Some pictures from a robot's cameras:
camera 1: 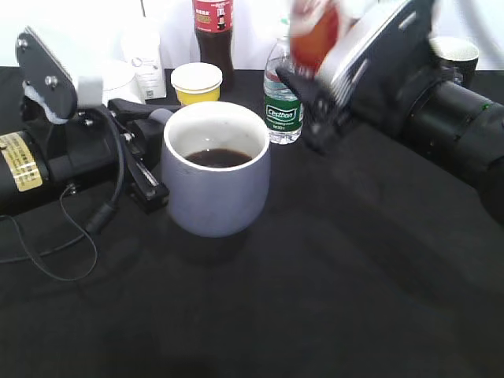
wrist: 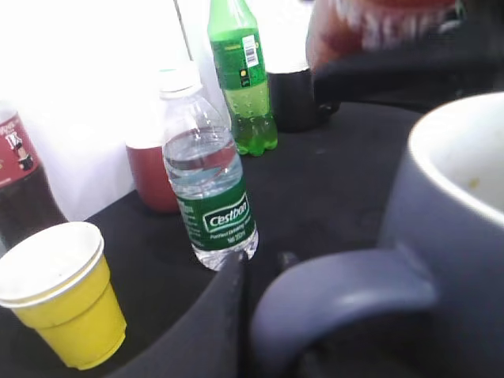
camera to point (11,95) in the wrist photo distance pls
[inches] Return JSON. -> {"answer_in": 14.4}
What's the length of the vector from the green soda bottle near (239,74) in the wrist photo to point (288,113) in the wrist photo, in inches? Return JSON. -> {"answer_in": 4.1}
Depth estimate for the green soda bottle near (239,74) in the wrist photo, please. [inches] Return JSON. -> {"answer_in": 17.4}
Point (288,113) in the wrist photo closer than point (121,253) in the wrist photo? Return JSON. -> {"answer": false}
